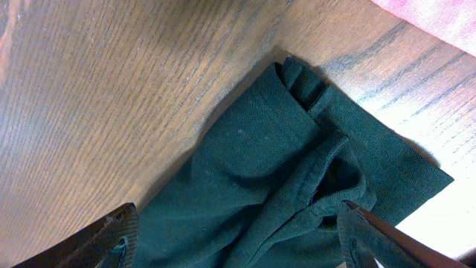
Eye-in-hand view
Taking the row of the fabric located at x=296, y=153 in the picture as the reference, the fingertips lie below it.
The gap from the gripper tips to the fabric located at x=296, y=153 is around 77 mm.
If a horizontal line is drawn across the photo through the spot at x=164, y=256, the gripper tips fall above it.
